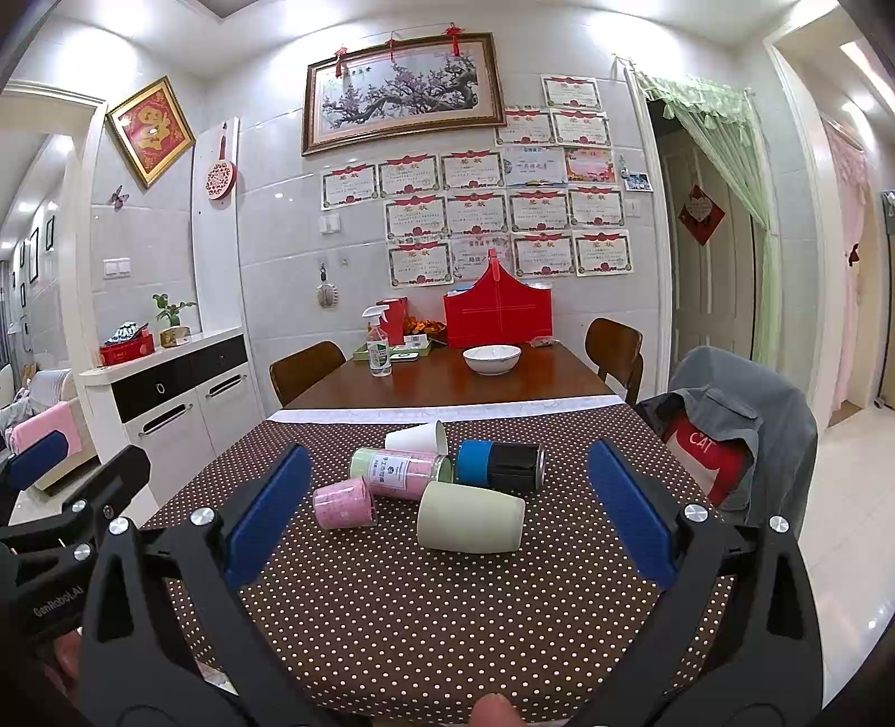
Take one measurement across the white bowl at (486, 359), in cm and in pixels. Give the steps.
Actual span ≈ 15.0 cm
Edges: (465, 361), (518, 358)
Span in the image = √((518 - 465)² + (361 - 358)²) = 53 px
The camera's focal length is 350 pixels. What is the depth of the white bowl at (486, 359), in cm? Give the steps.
Depth = focal length · actual span / span in the image = 350 · 15.0 / 53 = 99.1 cm
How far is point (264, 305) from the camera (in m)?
1.597
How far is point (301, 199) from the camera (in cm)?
146.6
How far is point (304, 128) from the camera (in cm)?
136.5
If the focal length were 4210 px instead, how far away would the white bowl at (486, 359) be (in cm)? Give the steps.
Depth = focal length · actual span / span in the image = 4210 · 15.0 / 53 = 1191.5 cm
